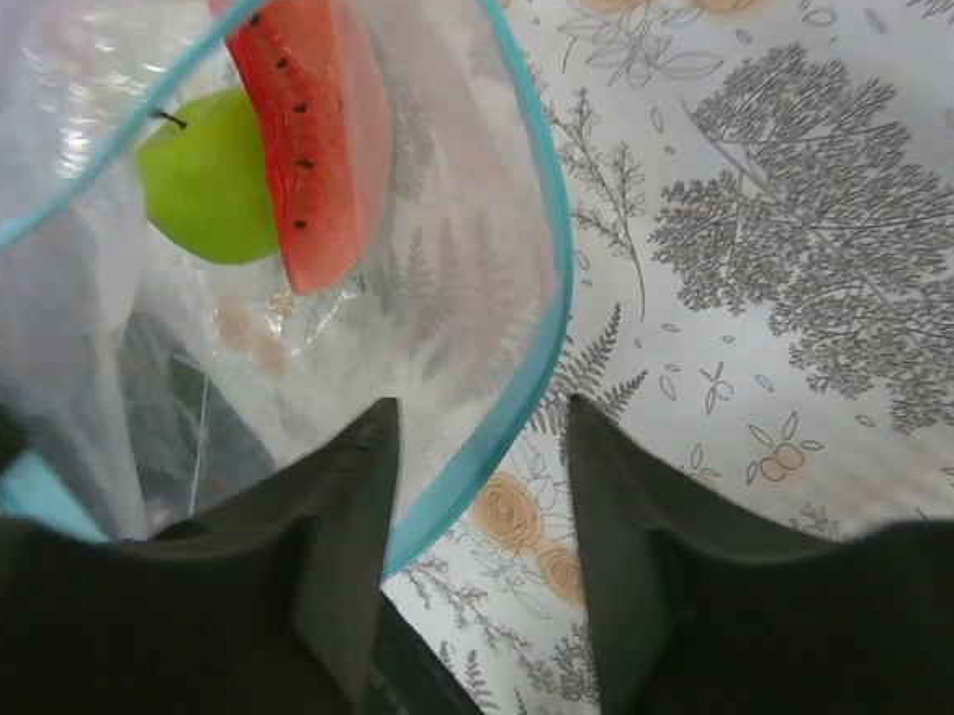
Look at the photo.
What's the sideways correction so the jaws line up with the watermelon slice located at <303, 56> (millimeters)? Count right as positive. -76
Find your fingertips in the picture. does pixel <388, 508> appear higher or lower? lower
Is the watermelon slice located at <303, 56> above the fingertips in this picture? yes
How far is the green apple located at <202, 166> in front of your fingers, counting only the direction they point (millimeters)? 140
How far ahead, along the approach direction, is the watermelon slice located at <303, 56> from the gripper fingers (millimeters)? 174
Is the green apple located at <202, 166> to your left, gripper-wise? yes
